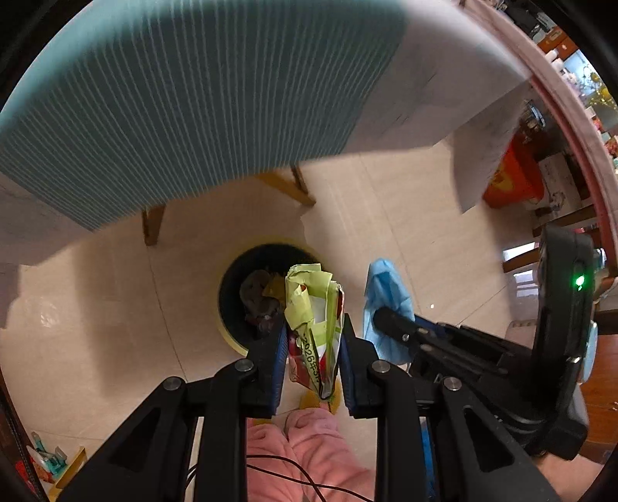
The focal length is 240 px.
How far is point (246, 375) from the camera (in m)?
0.072
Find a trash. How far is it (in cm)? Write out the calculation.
Position in the image: (314, 299)
Edges: (290, 330), (340, 331)
Apparent span = √((340 − 290)² + (331 − 330)²) = 50 px
Real span ≈ 2.1 cm
Depth = focal length × real span ÷ apparent span = 240 × 2.1 ÷ 50 = 10.1 cm
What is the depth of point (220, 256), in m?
0.650
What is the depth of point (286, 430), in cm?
52.5
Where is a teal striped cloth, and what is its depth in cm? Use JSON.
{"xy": [149, 102], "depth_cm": 7.4}
